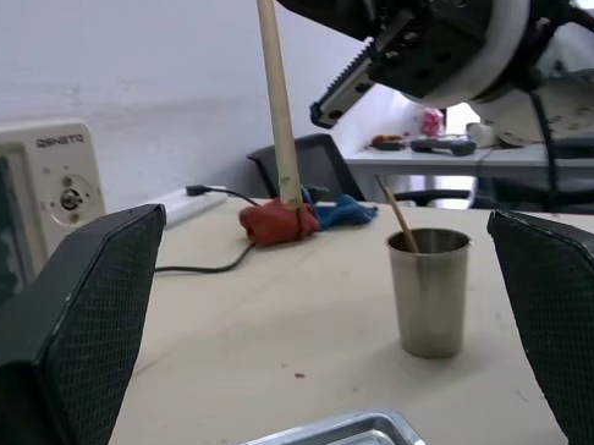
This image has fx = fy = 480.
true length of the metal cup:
0.099 m
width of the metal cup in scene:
0.051 m
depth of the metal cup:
0.350 m
